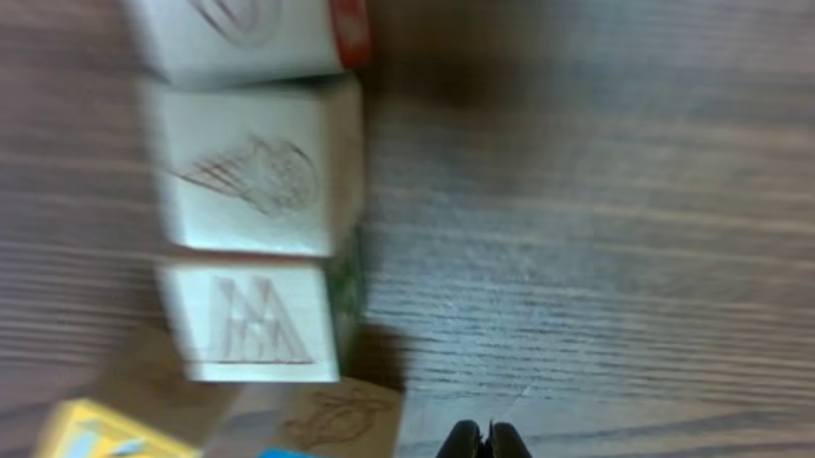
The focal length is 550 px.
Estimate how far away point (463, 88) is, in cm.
11.6
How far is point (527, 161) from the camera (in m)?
0.123
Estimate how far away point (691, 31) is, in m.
0.111
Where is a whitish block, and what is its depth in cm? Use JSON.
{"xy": [257, 148], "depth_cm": 9.2}
